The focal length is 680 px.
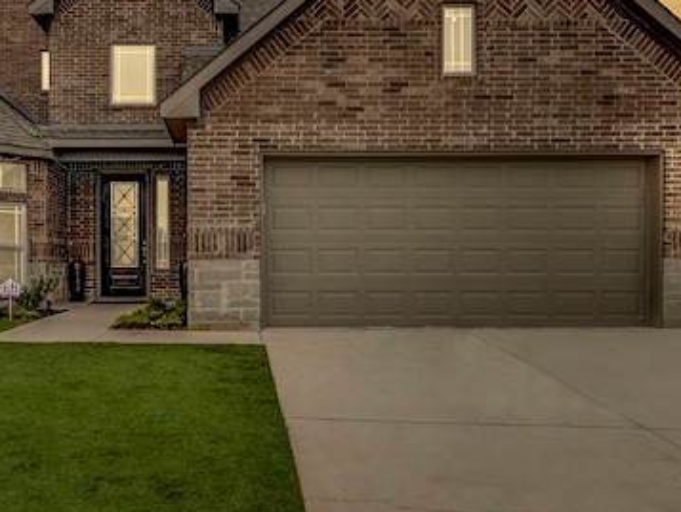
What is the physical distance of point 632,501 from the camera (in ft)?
14.7

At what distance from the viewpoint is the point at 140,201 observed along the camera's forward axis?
15.4m

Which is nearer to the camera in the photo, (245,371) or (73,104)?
(245,371)

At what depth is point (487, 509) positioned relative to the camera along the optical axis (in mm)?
4230

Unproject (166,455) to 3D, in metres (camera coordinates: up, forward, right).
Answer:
(-1.43, 4.76, -1.25)

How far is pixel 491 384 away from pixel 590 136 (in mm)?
5853

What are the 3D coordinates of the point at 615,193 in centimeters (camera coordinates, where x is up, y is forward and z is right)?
(102, 1196, 443)

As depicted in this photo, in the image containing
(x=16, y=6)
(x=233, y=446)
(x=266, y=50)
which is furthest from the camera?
(x=16, y=6)

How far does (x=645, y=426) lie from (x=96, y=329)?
309 inches

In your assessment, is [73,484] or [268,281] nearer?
[73,484]

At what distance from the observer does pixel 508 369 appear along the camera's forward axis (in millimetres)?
8308

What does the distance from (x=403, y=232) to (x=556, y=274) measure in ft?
8.53

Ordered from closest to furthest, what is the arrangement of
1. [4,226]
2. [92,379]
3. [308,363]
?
1. [92,379]
2. [308,363]
3. [4,226]

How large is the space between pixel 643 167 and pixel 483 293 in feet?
11.1

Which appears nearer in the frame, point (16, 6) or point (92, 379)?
point (92, 379)

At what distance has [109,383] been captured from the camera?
6863 millimetres

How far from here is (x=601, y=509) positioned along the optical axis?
432 cm

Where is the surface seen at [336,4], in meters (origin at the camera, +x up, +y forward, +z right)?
(4.04, 11.07, -0.10)

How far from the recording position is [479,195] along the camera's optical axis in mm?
11609

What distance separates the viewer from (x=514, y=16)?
1154 centimetres

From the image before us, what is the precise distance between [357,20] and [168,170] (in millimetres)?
6246

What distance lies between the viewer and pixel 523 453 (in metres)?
5.30

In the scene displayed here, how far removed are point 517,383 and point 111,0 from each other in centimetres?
1307
